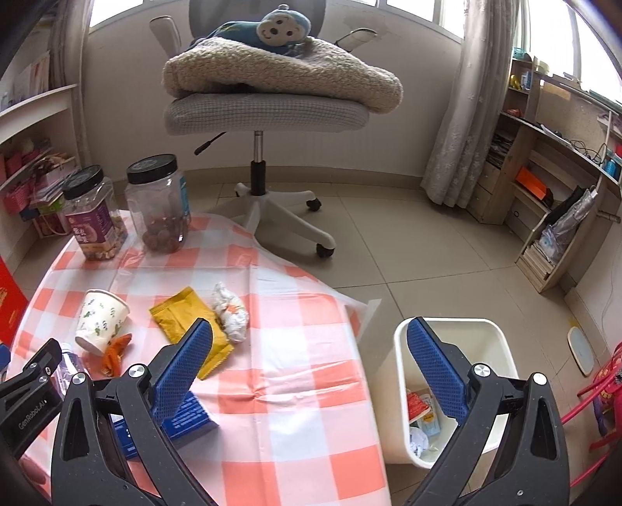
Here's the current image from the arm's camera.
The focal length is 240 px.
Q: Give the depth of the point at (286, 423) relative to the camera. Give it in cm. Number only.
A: 20.7
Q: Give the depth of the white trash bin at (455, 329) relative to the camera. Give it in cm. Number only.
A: 32.9
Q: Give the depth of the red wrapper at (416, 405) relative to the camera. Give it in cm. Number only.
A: 38.3
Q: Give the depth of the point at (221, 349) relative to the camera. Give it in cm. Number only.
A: 25.2
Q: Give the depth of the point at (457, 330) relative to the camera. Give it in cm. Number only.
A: 33.0
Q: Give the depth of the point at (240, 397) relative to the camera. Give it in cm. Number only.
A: 22.0
